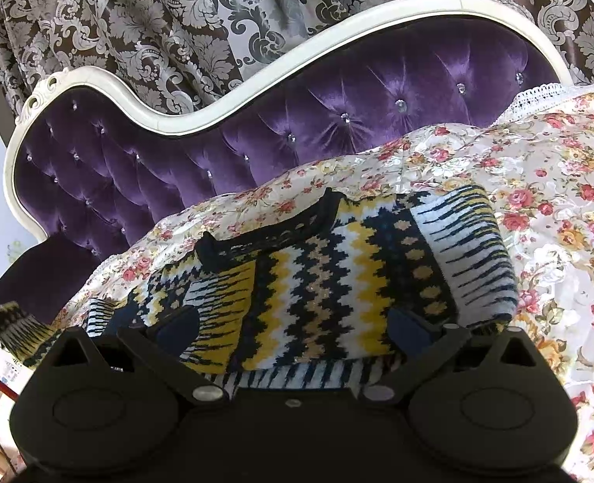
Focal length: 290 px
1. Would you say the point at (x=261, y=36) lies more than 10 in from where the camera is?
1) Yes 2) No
1) Yes
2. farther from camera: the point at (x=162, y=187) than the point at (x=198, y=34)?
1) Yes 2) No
1) Yes
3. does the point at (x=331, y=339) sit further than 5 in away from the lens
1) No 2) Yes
2) Yes
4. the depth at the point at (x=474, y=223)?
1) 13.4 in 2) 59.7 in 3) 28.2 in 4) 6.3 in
4) 6.3 in
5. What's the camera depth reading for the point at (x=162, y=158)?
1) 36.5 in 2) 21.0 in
2) 21.0 in
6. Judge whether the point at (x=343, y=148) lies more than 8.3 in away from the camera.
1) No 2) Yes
2) Yes
